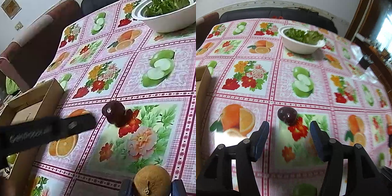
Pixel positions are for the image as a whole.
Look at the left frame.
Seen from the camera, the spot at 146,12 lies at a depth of 35.5 cm.
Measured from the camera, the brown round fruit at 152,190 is 9.6 cm away.
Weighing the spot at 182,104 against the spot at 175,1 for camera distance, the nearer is the spot at 182,104.
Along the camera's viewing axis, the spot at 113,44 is 44.2 cm out.
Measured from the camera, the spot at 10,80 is 255.5 cm away.
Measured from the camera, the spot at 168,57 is 27.7 cm away.
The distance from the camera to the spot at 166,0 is 34.0 cm.
